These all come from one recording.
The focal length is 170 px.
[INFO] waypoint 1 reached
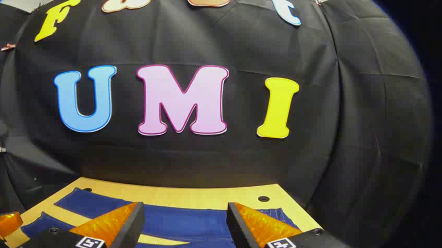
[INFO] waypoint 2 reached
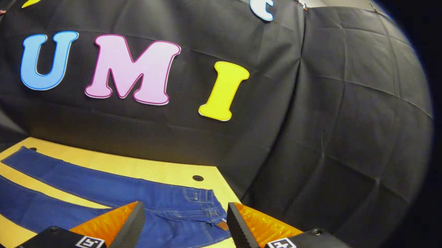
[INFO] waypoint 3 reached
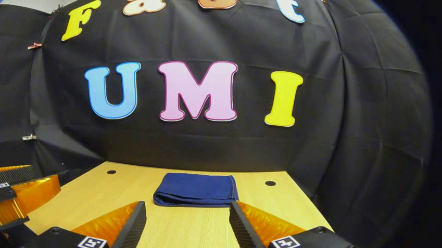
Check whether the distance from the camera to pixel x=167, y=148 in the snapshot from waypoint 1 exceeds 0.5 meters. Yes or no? yes
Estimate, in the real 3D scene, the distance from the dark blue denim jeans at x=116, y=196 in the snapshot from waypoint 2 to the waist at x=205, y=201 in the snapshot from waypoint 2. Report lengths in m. roughly 0.311 meters
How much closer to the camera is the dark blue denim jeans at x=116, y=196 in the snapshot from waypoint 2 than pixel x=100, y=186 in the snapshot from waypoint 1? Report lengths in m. 0.163 meters
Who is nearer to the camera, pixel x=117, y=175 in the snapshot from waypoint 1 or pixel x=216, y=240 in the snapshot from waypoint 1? pixel x=216, y=240 in the snapshot from waypoint 1
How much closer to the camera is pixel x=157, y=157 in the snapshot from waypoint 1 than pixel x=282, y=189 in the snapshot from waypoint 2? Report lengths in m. 0.139 meters
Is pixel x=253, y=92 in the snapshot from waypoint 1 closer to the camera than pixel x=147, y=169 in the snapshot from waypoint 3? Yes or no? yes
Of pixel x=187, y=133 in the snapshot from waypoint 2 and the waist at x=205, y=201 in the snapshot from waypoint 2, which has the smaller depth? the waist at x=205, y=201 in the snapshot from waypoint 2
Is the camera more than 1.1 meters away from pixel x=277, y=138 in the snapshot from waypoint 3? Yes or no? no
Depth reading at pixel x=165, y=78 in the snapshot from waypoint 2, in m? roughly 0.589 meters
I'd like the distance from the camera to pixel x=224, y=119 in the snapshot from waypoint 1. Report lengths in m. roughly 0.644 meters
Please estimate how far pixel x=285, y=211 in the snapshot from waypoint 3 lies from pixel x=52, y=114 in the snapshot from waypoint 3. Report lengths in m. roughly 1.146 meters
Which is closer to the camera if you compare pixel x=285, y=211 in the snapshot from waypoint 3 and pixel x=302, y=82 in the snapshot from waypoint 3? pixel x=285, y=211 in the snapshot from waypoint 3
